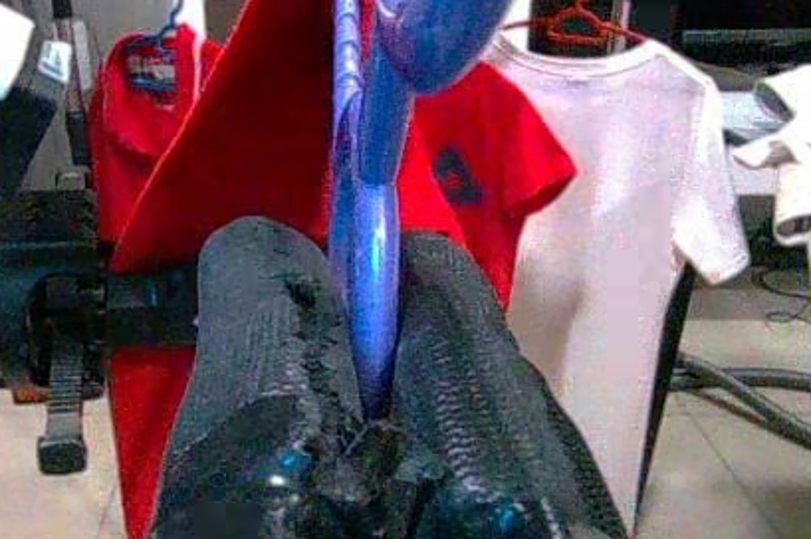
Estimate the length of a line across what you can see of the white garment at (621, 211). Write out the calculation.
Actual span ~ 54.3 cm
Opposite edges: (610, 55), (641, 460)
Span in the image = sqrt((641 - 610)**2 + (460 - 55)**2) = 406 px
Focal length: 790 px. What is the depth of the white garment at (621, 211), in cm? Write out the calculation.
Distance = focal length * actual span / span in the image = 790 * 54.3 / 406 = 105.7 cm
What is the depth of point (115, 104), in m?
1.053
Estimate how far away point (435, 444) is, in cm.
6.3
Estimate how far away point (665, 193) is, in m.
0.962
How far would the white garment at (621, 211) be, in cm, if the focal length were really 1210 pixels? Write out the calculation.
Distance = focal length * actual span / span in the image = 1210 * 54.3 / 406 = 161.8 cm
